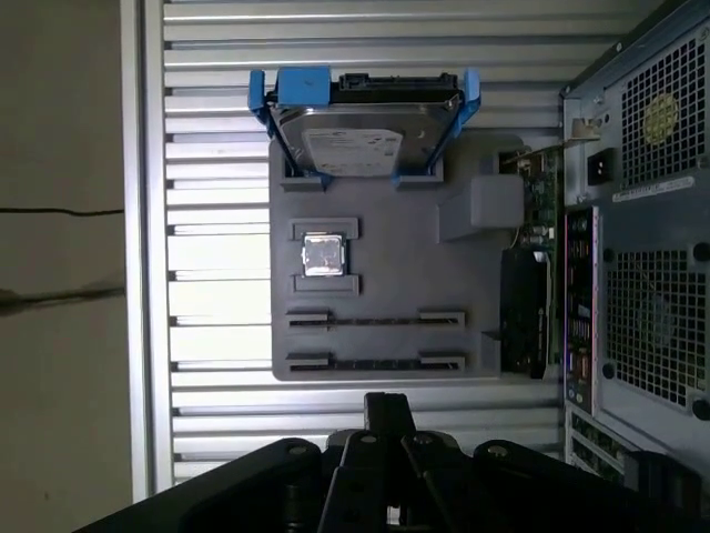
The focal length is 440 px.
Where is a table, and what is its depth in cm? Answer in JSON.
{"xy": [212, 167], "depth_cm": 37.6}
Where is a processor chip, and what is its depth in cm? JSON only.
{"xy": [323, 253], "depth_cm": 35.7}
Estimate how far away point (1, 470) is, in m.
1.194
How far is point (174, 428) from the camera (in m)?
0.378
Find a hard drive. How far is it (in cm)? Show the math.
Pixel: (361, 138)
Opposite edges: (267, 127), (462, 127)
Size in pixels = 462 - 267 = 195 px
True size ≈ 11.0 cm
Depth = focal length · true size / size in pixels = 440 · 11.0 / 195 = 24.8 cm
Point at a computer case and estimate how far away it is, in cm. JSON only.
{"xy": [655, 222], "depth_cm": 25.9}
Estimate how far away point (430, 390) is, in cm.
37.8
